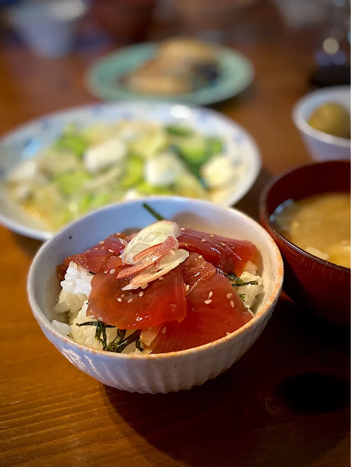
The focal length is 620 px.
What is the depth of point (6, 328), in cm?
35.7
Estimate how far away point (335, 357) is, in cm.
32.8
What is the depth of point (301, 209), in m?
0.376
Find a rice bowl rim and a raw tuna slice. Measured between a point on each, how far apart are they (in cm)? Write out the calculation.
Rice bowl rim: pixel (176, 353), depth ≈ 26.4 cm
Raw tuna slice: pixel (201, 310), depth ≈ 28.5 cm
Gap in the image plane ≈ 1.9 cm
Depth gap = 28.5 - 26.4 = 2.1 cm
Total distance = √(gap in the image plane² + depth gap²) = √(1.9² + 2.1²) = 2.8 cm
